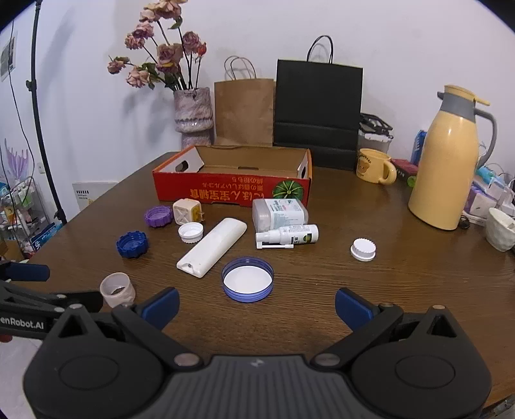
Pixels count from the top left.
Question: To grasp the blue-rimmed lid at <247, 278>, what opening width is needed? Give it in inches. Tell me briefly.
Answer: 2.6 inches wide.

Question: How far is the purple cap at <160, 216> located from the red box at <190, 175>? Give it in inches. Tell me briefly.
Answer: Around 4.1 inches, point to point.

Question: Which one's nearer, the blue-rimmed lid at <247, 278> or the blue lid at <133, 243>? Answer in a sentence.
Answer: The blue-rimmed lid is the nearer one.

Question: Find the depth of the red box at <190, 175>. Give it in inches. Tell me briefly.
Answer: Maybe 17.9 inches.

